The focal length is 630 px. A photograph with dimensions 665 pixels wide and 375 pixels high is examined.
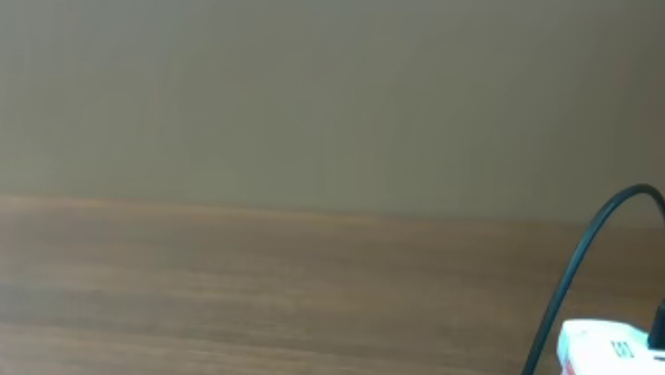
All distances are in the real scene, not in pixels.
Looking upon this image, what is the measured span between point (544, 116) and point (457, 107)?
8.1cm

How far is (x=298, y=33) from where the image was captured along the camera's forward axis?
0.588 m

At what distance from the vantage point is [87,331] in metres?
0.438

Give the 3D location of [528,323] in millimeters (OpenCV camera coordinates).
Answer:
(147, 102, 469)

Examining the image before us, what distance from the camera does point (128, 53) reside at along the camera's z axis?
1.989 ft

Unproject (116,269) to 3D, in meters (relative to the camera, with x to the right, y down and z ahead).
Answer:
(-0.184, 0.070, 0.525)

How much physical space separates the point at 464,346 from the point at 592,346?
10.7 cm

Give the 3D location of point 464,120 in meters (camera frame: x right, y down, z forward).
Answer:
(0.125, -0.062, 0.607)

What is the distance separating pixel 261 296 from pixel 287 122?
19.7 cm

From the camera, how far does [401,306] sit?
48.4cm

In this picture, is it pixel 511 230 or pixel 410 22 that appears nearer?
pixel 410 22

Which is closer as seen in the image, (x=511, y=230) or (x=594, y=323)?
(x=594, y=323)

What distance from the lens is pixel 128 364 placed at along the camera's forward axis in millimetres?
406

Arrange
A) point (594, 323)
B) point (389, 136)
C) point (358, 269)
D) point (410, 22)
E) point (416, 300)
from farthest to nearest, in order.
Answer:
point (389, 136) > point (410, 22) > point (358, 269) > point (416, 300) > point (594, 323)

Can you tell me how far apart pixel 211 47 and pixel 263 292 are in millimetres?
245

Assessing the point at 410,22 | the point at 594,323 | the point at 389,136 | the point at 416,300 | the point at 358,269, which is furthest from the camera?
the point at 389,136

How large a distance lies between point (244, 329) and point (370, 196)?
23.9 centimetres

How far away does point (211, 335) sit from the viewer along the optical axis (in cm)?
44.1

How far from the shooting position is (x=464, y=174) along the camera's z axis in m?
0.627

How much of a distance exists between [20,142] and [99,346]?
1.062 feet

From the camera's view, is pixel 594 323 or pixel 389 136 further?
pixel 389 136

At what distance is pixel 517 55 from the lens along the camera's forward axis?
58.1 centimetres

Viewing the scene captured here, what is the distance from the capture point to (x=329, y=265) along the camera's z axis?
0.544m
